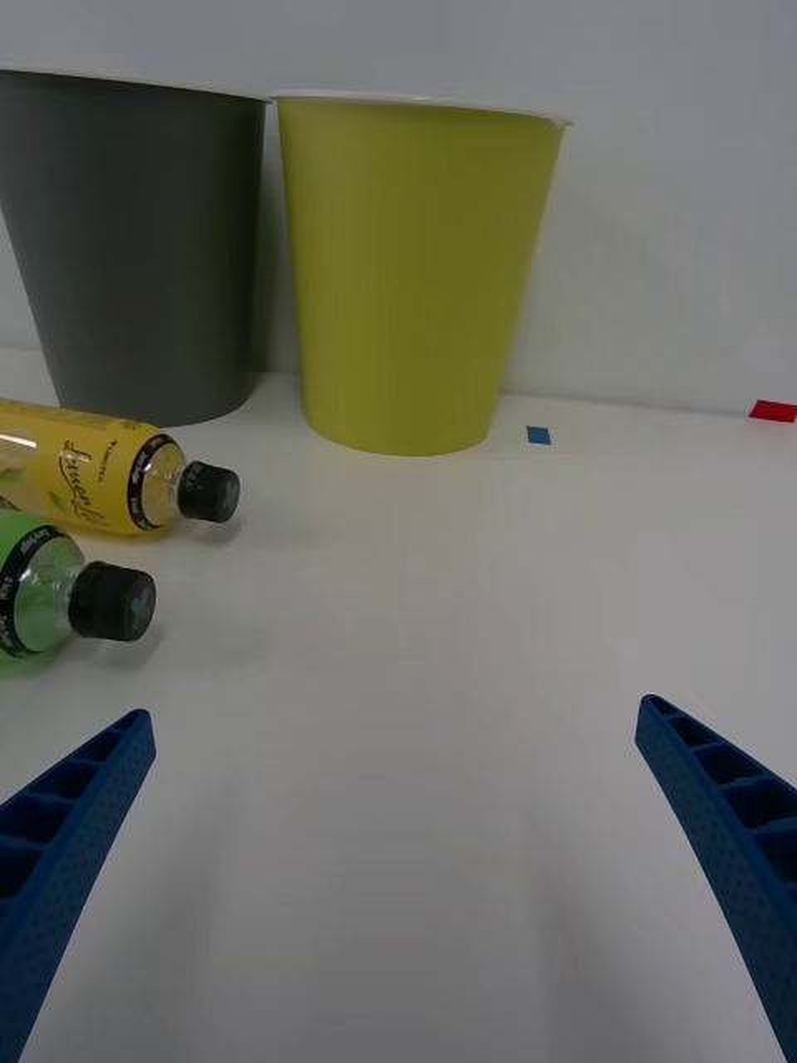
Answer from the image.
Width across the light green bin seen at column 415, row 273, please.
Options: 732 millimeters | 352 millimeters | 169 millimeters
169 millimeters

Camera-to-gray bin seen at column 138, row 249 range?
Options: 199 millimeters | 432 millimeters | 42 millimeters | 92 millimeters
432 millimeters

